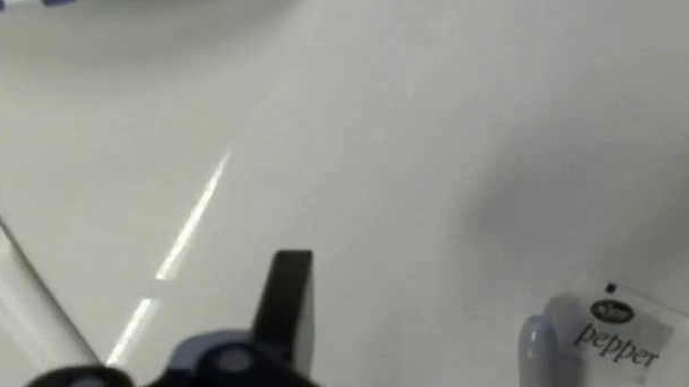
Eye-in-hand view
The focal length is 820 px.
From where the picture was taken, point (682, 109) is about 21 cm away.
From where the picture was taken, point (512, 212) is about 22 cm away.
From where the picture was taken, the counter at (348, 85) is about 21 cm away.
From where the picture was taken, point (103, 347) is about 23 cm away.
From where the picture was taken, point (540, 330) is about 23 cm away.
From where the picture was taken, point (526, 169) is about 22 cm away.
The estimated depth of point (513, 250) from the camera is 22 cm.
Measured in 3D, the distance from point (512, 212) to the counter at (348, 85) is 6 cm.
